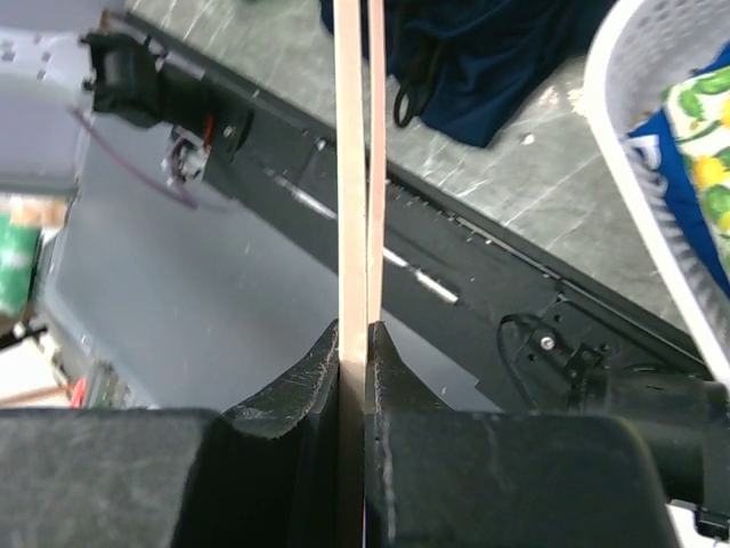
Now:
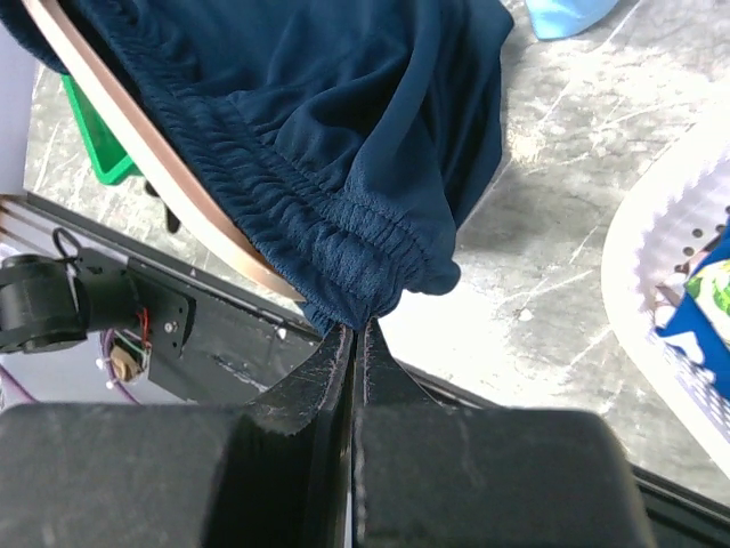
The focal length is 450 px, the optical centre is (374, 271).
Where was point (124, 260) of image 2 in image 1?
[200, 75]
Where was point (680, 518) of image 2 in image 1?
[612, 321]
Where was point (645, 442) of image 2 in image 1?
[600, 256]
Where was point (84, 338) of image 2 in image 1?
[160, 121]
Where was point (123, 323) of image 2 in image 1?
[191, 125]
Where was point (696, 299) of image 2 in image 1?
[665, 103]
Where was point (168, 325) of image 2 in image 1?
[226, 131]
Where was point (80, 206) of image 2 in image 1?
[170, 24]
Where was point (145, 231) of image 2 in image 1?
[224, 47]
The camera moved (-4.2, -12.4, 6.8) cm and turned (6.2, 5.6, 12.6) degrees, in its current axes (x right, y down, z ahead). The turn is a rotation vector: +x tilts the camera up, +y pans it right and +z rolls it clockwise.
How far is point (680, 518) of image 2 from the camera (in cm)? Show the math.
Same point in image 1: (612, 321)
Lens distortion: small
Without the rotation = (612, 321) rotated by (-6.2, -5.6, -12.6) degrees = (571, 320)
Disparity in y = 320 - 518 = -198 px
Pixels from centre = 320 - 271 = 49 px
Depth = (focal length · move down - pixels from centre · move ahead) / disparity = (450 · (-12.4) - 49 · 6.8) / (-198) = (-5580 - 333.2) / (-198) = -5913.2 / (-198) = 29.9 cm
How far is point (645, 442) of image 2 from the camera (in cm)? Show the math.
Same point in image 1: (600, 256)
Lens distortion: small
Without the rotation = (600, 256) rotated by (-6.2, -5.6, -12.6) degrees = (544, 262)
Disparity in y = 262 - 442 = -180 px
Pixels from centre = 262 - 271 = -9 px
Depth = (focal length · move down - pixels from centre · move ahead) / disparity = (450 · (-12.4) - (-9) · 6.8) / (-180) = (-5580 - (-61.2)) / (-180) = -5518.8 / (-180) = 30.7 cm
